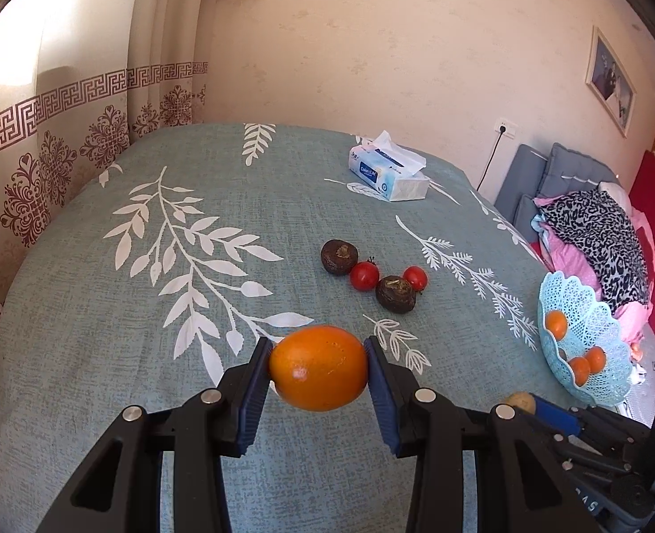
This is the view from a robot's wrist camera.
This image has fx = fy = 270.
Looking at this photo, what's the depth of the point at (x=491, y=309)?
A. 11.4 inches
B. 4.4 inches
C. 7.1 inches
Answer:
A. 11.4 inches
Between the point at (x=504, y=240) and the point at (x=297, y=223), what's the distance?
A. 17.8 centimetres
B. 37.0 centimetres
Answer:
B. 37.0 centimetres
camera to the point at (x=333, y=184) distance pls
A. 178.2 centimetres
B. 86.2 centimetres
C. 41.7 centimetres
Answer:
C. 41.7 centimetres
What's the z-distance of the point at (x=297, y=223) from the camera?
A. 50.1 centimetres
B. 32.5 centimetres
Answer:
B. 32.5 centimetres
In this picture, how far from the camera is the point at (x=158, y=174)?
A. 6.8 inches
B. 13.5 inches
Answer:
B. 13.5 inches
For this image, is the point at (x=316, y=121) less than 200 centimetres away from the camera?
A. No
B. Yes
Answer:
B. Yes
